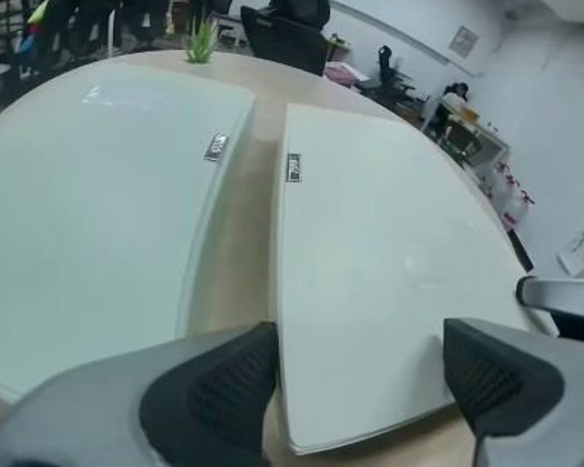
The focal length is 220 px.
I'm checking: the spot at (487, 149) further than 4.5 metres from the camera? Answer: no
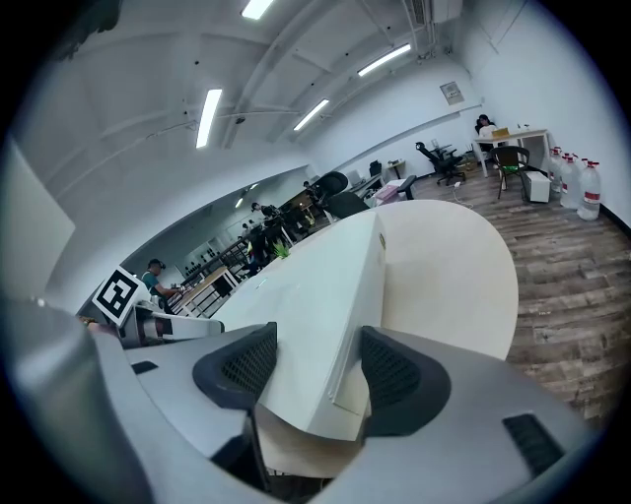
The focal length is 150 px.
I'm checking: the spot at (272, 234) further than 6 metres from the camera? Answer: no
